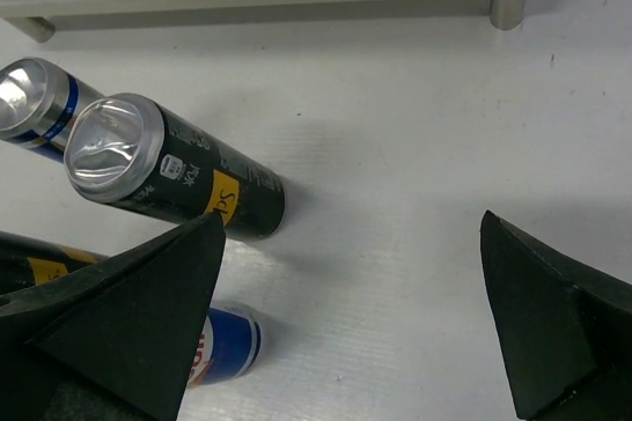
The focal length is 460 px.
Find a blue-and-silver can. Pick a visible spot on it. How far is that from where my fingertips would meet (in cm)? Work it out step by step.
Where the fingertips would meet: at (349, 226), depth ≈ 14.9 cm
Blue-and-silver can: at (36, 100), depth ≈ 25.0 cm
Forward = object depth - fingertip depth = 25.0 - 14.9 = 10.1 cm
Right of the fingertips ≈ -17.7 cm
Down from the fingertips ≈ -5.7 cm
Total distance = sqrt(forward^2 + right^2 + down^2) = sqrt(10.1^2 + (-17.7)^2 + (-5.7)^2) = 21.2 cm
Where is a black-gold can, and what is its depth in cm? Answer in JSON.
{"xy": [137, 157], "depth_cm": 20.6}
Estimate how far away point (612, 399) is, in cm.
6.8
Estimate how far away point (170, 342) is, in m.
0.111
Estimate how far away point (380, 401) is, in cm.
28.2
